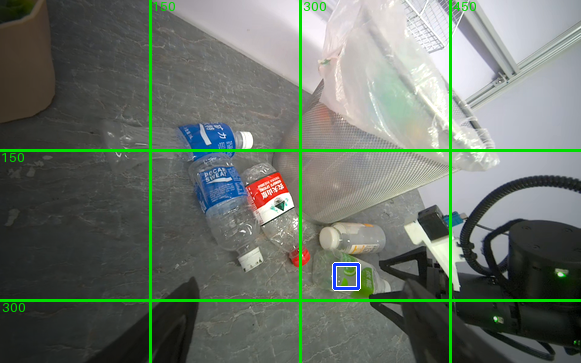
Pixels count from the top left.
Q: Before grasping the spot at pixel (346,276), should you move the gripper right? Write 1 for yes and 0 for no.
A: 1
